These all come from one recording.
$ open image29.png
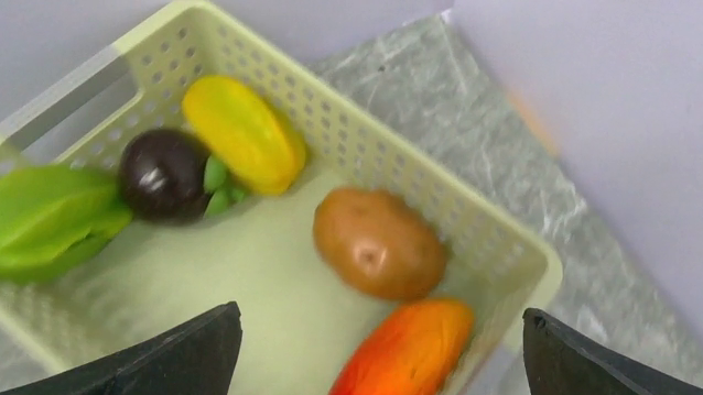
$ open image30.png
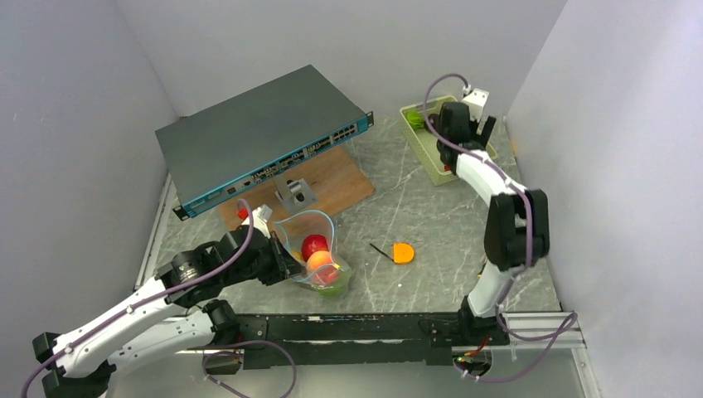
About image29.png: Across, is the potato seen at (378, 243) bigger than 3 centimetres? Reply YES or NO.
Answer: YES
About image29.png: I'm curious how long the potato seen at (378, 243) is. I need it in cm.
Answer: 8.8 centimetres
